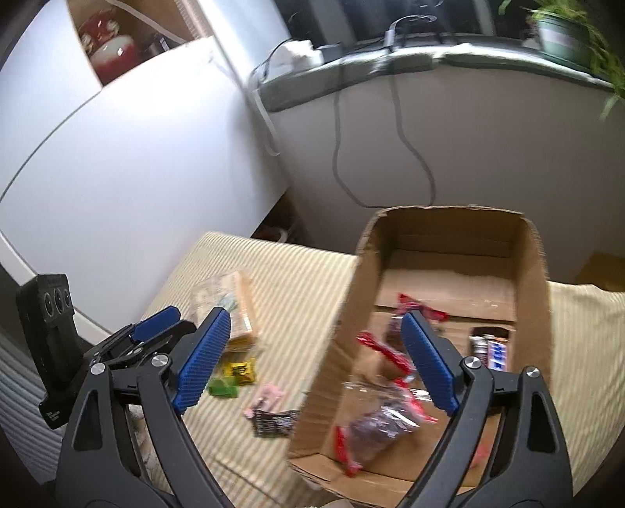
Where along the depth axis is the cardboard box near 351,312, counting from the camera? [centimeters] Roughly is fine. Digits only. 20
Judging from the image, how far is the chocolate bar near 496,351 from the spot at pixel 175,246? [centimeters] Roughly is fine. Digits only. 56
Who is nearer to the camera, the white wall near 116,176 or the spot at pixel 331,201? white wall near 116,176
